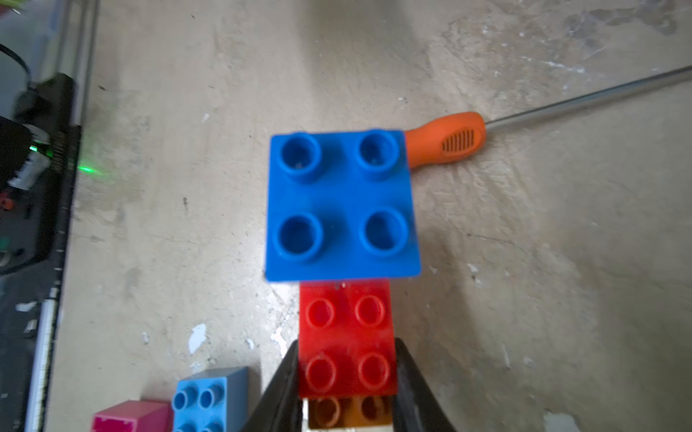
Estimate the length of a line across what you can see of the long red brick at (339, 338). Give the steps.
Actual span: about 3.0 cm
Edge pixels: (298, 340), (393, 337)
Span in the image = sqrt((393 - 298)^2 + (340 - 337)^2) = 95 px
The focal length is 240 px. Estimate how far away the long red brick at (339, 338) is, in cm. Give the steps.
Distance = focal length * actual span / span in the image = 240 * 3.0 / 95 = 7.6 cm
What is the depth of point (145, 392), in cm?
15.8
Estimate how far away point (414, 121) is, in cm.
16.3
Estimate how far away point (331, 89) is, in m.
0.19
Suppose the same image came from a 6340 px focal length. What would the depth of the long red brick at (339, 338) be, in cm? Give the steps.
Distance = focal length * actual span / span in the image = 6340 * 3.0 / 95 = 200.2 cm
